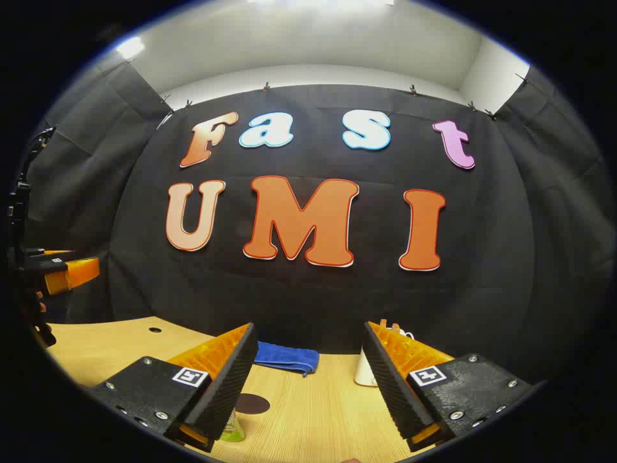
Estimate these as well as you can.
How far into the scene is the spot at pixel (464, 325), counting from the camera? approx. 0.516 metres
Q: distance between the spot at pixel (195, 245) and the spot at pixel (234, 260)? approx. 0.164 metres
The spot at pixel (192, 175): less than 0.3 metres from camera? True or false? false
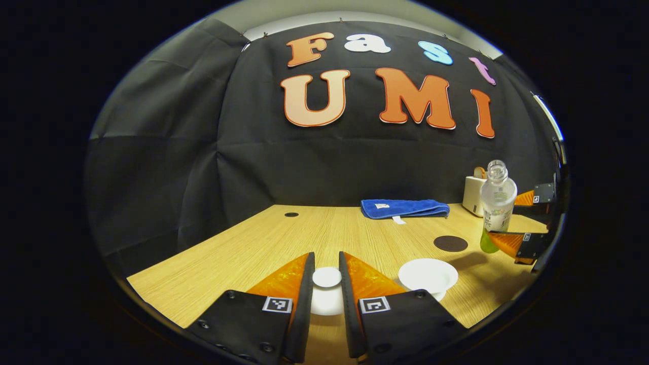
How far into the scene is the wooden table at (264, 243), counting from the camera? approx. 0.355 metres
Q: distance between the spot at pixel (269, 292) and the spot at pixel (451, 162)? approx. 0.784 metres
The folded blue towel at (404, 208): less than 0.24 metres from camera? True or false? false
